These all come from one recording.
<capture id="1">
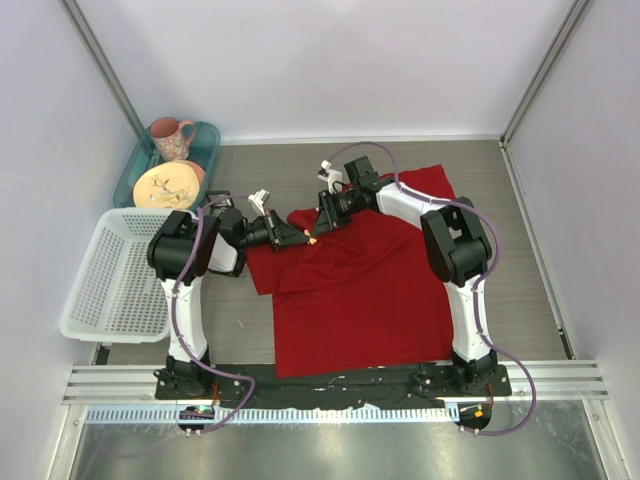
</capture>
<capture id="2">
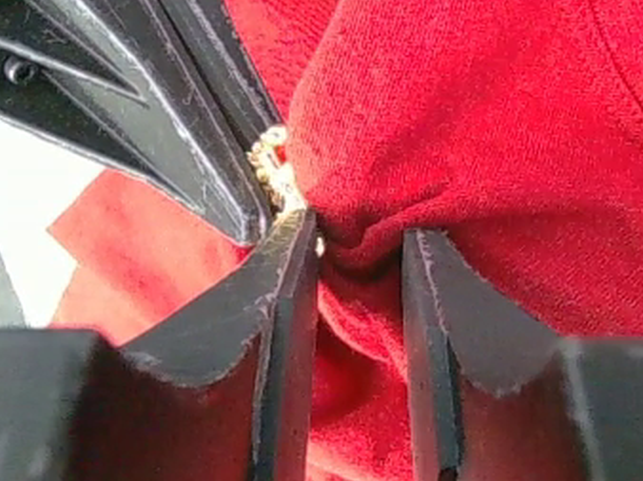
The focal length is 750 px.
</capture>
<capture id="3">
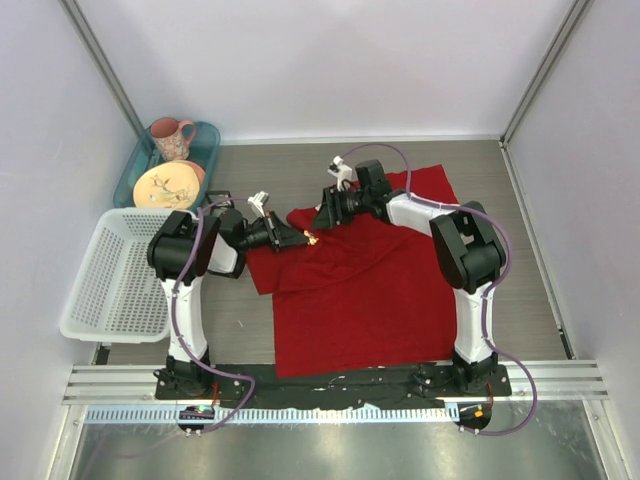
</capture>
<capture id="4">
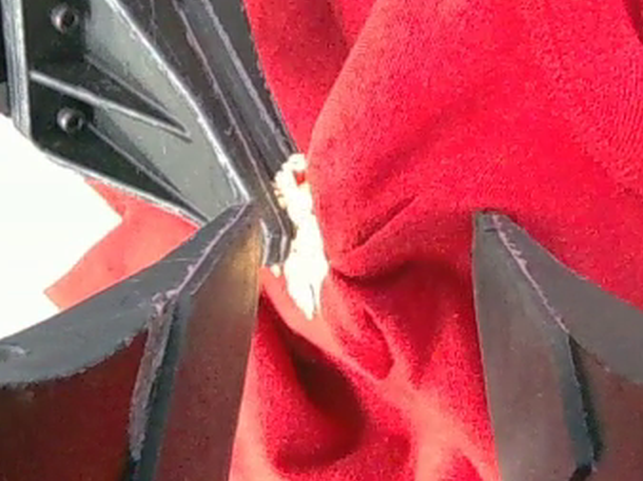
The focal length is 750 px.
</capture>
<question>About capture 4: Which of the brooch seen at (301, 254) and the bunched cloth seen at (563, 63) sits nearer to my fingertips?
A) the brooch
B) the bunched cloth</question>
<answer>A</answer>
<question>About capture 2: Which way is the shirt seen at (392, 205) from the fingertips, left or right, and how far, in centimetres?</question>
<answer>0.6 centimeters to the right</answer>
